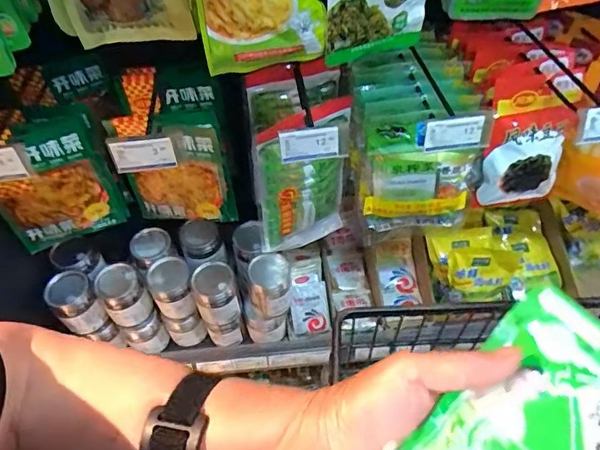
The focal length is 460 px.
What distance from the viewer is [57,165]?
0.610 m

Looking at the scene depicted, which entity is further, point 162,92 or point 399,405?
point 162,92

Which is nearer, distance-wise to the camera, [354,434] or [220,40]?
[354,434]

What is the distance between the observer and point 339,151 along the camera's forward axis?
1.755 ft

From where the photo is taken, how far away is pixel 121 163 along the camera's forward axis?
518 millimetres

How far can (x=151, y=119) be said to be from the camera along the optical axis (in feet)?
1.872

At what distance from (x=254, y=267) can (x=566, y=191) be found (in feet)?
1.806

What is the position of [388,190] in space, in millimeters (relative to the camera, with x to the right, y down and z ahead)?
(127, -49, 659)

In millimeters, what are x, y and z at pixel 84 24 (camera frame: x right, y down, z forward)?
(-270, -251, 574)

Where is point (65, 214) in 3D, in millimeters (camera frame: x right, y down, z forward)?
(-341, -16, 668)

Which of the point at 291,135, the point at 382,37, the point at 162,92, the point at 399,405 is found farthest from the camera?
the point at 162,92

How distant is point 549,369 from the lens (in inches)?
9.43

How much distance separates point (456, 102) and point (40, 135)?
539 mm

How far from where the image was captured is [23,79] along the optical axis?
651mm

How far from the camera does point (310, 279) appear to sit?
2.981ft

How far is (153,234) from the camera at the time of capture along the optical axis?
2.614 ft

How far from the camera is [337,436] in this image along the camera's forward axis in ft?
0.774

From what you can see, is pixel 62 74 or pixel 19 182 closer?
pixel 19 182

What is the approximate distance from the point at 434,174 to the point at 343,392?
1.490 ft

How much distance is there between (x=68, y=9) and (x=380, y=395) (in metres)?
0.588

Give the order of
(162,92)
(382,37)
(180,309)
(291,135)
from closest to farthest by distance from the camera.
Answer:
(291,135) < (382,37) < (162,92) < (180,309)

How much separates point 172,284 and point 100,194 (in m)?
0.175

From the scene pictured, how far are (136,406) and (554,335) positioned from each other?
237 mm
